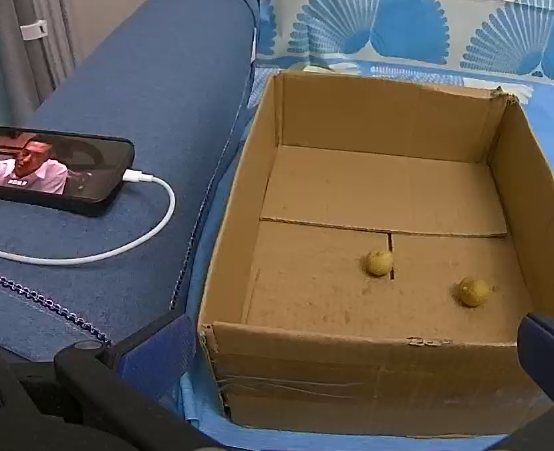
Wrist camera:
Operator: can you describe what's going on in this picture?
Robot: a shallow cardboard box sits on blue patterned fabric with two small round yellowish items inside it. to the left, a phone with a white cable plugged in rests on a blue padded surface. dark gripper parts with blue pads show at the bottom corners.
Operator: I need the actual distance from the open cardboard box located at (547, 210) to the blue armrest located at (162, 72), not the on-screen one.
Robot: approximately 16 inches
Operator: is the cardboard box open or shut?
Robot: open at the top
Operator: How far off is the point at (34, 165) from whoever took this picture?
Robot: approximately 14 inches
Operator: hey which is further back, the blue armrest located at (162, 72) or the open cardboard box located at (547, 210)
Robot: the blue armrest
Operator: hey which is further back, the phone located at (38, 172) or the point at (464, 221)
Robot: the point at (464, 221)
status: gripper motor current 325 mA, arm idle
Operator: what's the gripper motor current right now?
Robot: 325 mA
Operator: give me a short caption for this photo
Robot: two yellowish round items in a cardboard box
